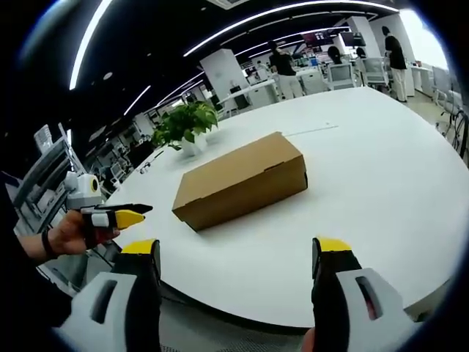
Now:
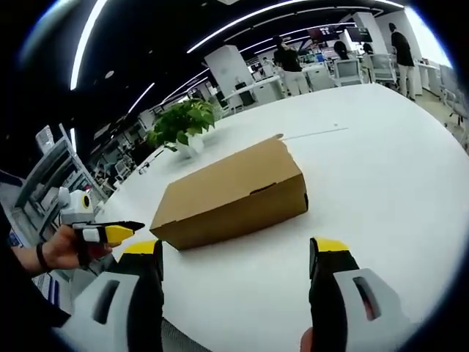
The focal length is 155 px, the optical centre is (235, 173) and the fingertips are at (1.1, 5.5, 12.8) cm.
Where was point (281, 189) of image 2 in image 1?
[286, 168]
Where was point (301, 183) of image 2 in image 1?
[301, 163]
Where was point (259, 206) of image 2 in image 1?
[269, 182]
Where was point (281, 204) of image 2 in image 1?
[286, 182]
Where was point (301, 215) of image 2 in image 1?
[302, 192]
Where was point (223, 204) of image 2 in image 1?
[242, 181]
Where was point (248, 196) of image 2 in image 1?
[262, 172]
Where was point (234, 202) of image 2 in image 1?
[250, 178]
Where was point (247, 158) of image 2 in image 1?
[252, 149]
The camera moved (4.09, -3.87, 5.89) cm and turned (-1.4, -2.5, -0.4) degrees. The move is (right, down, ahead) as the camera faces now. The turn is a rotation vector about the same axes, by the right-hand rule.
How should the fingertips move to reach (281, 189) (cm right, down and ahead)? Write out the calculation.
Same point in image 1: (286, 168)
Lens distortion: small
With the camera's turn undone = (286, 168) rotated by (1.4, 2.5, 0.4) degrees = (294, 164)
Disparity in y = 164 - 189 = -25 px
Pixels from centre = 164 - 173 = -9 px
Depth = (focal length * move down - pixels from centre * move ahead) / disparity = (155 * (-3.87) - (-9) * 5.89) / (-25) = (-599.85 - (-53.01)) / (-25) = -546.84 / (-25) = 21.9 cm
Right of the camera ≈ 6.8 cm
Down from the camera ≈ 2.3 cm
Offset = (right, down, depth) - fingertips = (6.8, 2.3, 21.9) - (1.1, 5.5, 12.8) = (5.7, -3.2, 9.1) cm
Is that point where the fingertips would close? no
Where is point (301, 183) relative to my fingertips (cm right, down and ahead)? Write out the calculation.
Same point in image 1: (301, 163)
Lens distortion: small
With the camera's turn undone = (301, 163) rotated by (1.4, 2.5, 0.4) degrees = (309, 159)
Disparity in y = 159 - 183 = -24 px
Pixels from centre = 159 - 173 = -14 px
Depth = (focal length * move down - pixels from centre * move ahead) / disparity = (155 * (-3.87) - (-14) * 5.89) / (-24) = (-599.85 - (-82.46)) / (-24) = -517.39 / (-24) = 21.6 cm
Right of the camera ≈ 9.9 cm
Down from the camera ≈ 1.6 cm
Offset = (right, down, depth) - fingertips = (9.9, 1.6, 21.6) - (1.1, 5.5, 12.8) = (8.8, -3.9, 8.8) cm
Is that point where the fingertips would close? no
